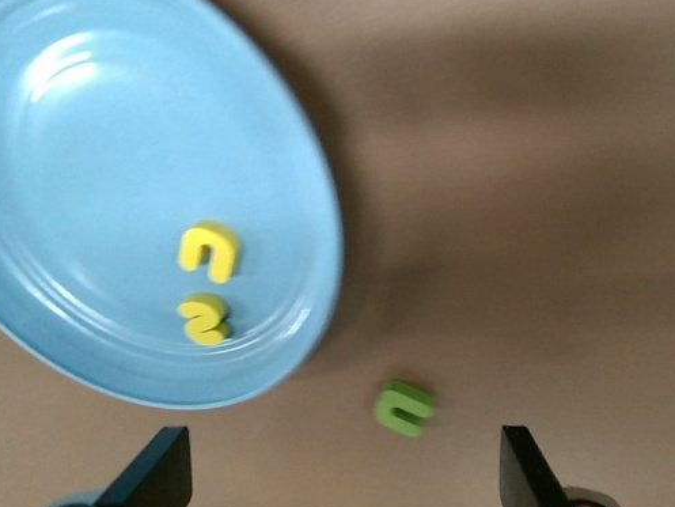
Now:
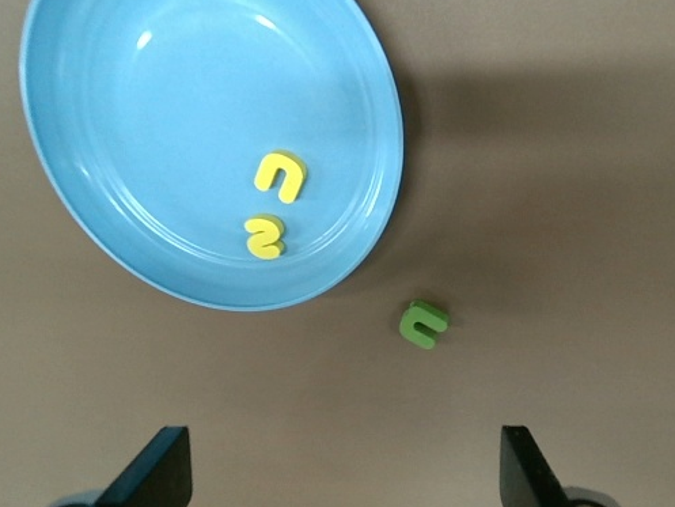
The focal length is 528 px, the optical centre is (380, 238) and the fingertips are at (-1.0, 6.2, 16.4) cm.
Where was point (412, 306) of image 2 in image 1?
[387, 390]
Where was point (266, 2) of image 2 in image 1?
[159, 46]
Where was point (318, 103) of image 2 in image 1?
[238, 163]
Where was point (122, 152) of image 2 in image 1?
[31, 231]
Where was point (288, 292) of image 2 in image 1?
[239, 385]
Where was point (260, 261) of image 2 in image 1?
[203, 348]
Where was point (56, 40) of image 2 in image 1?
out of view
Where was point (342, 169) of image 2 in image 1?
[279, 238]
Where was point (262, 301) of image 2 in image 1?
[211, 396]
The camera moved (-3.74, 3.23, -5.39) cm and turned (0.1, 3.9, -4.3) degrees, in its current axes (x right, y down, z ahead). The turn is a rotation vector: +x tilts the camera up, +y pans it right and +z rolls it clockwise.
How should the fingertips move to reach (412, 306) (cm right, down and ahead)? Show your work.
In image 1: (387, 390)
Lens distortion: small
With the camera's turn undone = (387, 390) rotated by (-0.1, -3.9, 4.3) degrees = (340, 390)
Disparity in y = 390 - 306 = 84 px
Pixels from centre = 390 - 238 = 152 px
Depth = (focal length * move down - pixels from centre * move ahead) / disparity = (528 * 3.23 - 152 * (-5.39)) / 84 = (1705.44 - (-819.28)) / 84 = 2524.72 / 84 = 30.1 cm
Right of the camera = (x - centre x) * depth / focal length = (412 - 380) * 30.1 / 528 = 1.8 cm
Down from the camera = (y - centre y) * depth / focal length = (306 - 238) * 30.1 / 528 = 3.9 cm
From the fingertips = (right, down, depth) - fingertips = (1.8, 3.9, 30.1) - (-1.0, 6.2, 16.4) = (2.8, -2.3, 13.7) cm
Between the fingers? no
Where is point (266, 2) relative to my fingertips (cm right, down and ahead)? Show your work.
In image 1: (159, 46)
Lens distortion: small
With the camera's turn undone = (159, 46) rotated by (-0.1, -3.9, 4.3) degrees = (131, 23)
Disparity in x = 131 - 266 = -135 px
Pixels from centre = 131 - 380 = -249 px
Depth = (focal length * move right - pixels from centre * move ahead) / disparity = (528 * (-3.74) - (-249) * (-5.39)) / (-135) = (-1974.72 - 1342.11) / (-135) = -3316.83 / (-135) = 24.6 cm
Right of the camera: about -5.3 cm
Down from the camera: about -11.1 cm
From the fingertips = (right, down, depth) - fingertips = (-5.3, -11.1, 24.6) - (-1.0, 6.2, 16.4) = (-4.3, -17.3, 8.2) cm
Between the fingers? no
